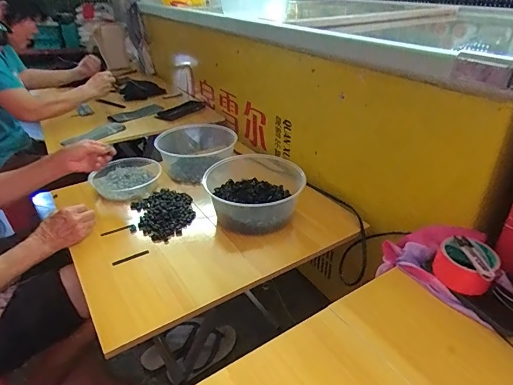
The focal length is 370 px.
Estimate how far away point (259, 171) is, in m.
0.83
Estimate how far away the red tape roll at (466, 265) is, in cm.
59.9
